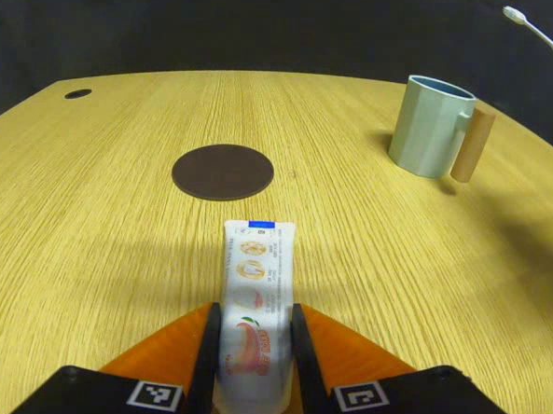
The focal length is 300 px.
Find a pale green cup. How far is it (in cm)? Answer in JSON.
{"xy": [431, 126], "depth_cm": 26.1}
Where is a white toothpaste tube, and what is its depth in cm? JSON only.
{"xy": [255, 287], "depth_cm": 13.7}
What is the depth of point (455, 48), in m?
0.543
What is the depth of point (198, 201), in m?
0.245
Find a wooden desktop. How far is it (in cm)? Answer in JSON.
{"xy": [49, 230], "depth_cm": 20.0}
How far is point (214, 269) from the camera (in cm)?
18.8
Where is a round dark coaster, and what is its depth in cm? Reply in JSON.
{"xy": [222, 172], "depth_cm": 28.3}
